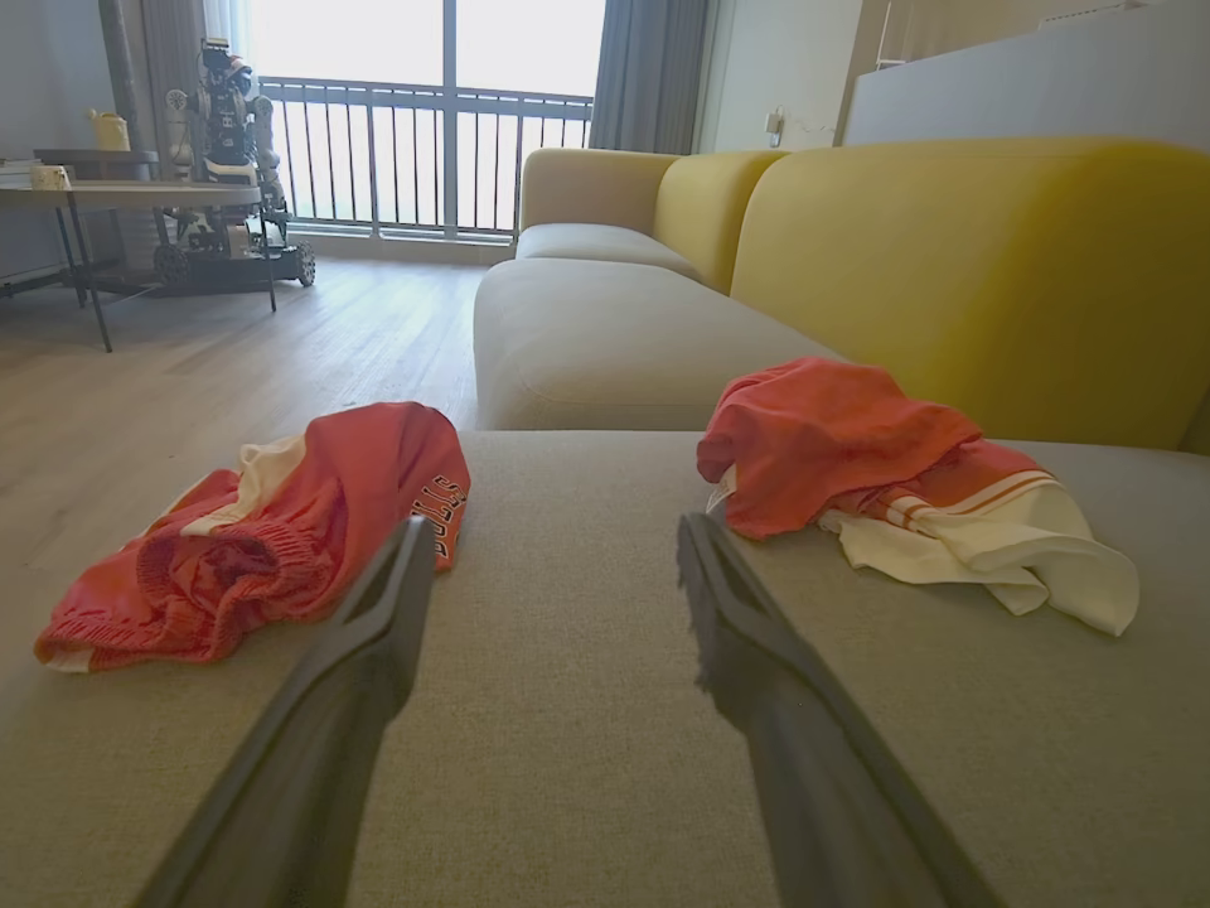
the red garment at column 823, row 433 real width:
15.3 centimeters
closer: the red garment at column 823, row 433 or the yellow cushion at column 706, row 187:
The red garment
